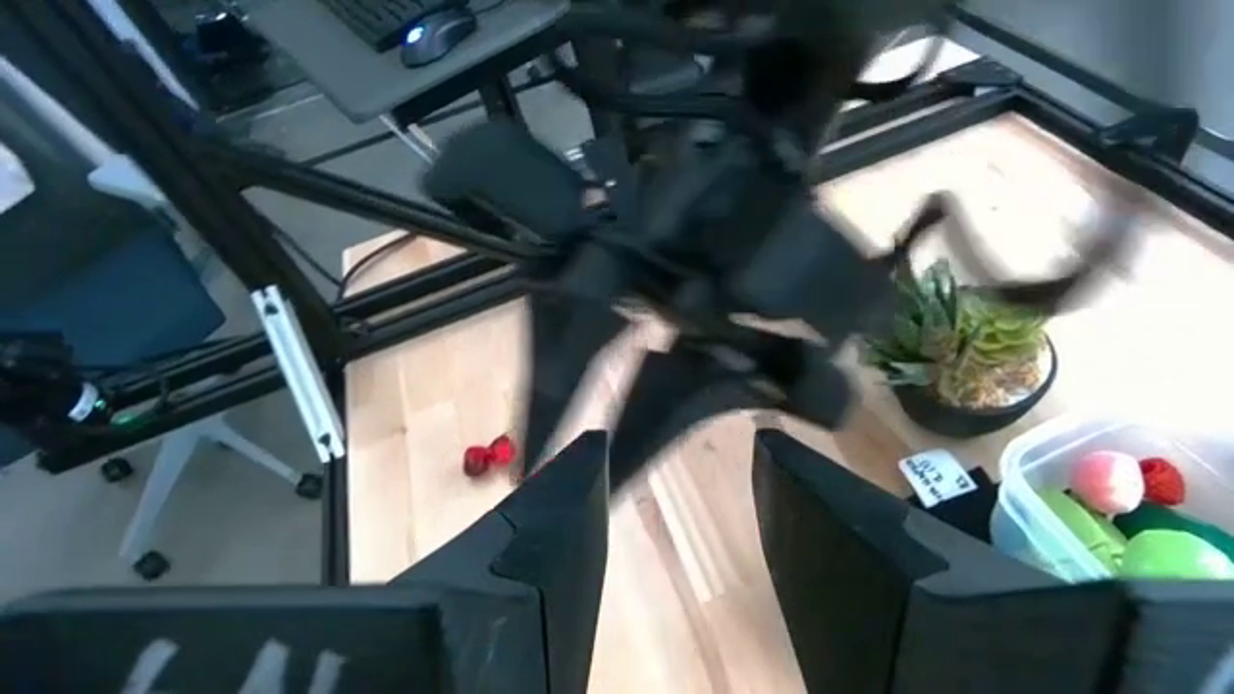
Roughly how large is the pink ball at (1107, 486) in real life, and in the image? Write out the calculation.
True size ≈ 3.3 cm
Edge pixels: (1107, 452), (1107, 513)
Size in pixels = 513 - 452 = 61 px
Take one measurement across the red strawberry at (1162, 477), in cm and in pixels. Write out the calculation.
True size ≈ 2.5 cm
Edge pixels: (1159, 458), (1167, 505)
Size in pixels = sqrt((1167 - 1159)^2 + (505 - 458)^2) = 48 px
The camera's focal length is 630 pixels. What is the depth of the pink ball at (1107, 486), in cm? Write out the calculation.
Depth = focal length * true size / size in pixels = 630 * 3.3 / 61 = 34.1 cm
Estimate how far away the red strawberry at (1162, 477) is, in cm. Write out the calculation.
Depth = focal length * true size / size in pixels = 630 * 2.5 / 48 = 32.8 cm
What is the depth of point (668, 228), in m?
0.20
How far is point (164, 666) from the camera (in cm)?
3.6
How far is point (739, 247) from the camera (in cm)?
20.9
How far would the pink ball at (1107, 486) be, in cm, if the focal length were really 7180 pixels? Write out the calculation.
Depth = focal length * true size / size in pixels = 7180 * 3.3 / 61 = 388.4 cm
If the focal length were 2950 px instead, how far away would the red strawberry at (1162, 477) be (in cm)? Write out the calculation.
Depth = focal length * true size / size in pixels = 2950 * 2.5 / 48 = 153.6 cm
